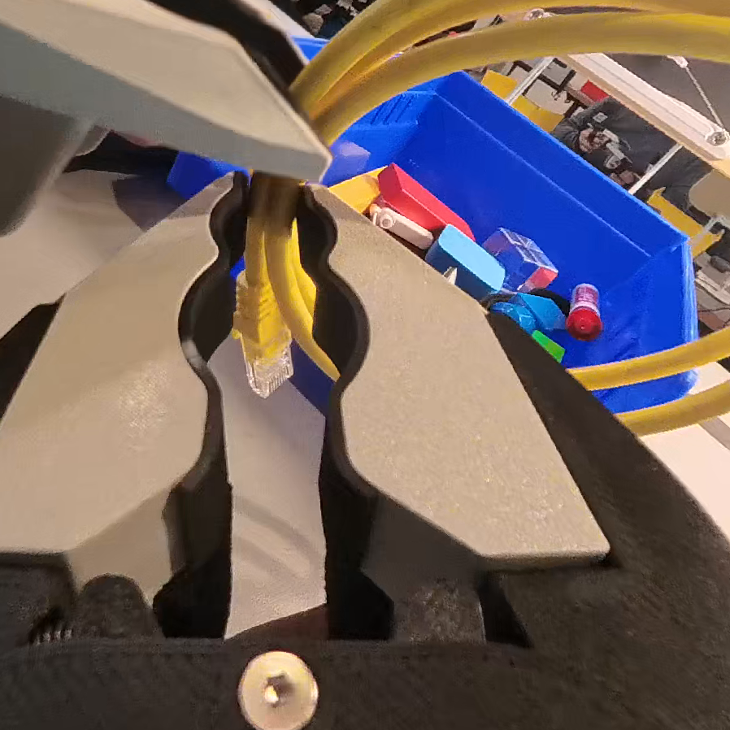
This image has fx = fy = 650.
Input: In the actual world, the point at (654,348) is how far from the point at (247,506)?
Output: Approximately 183 mm.
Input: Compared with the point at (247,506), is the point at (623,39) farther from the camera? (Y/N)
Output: N.
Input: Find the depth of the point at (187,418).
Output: Approximately 78 mm.
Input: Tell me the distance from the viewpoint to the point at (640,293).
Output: Approximately 419 mm.
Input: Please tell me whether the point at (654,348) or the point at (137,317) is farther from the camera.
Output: The point at (654,348).
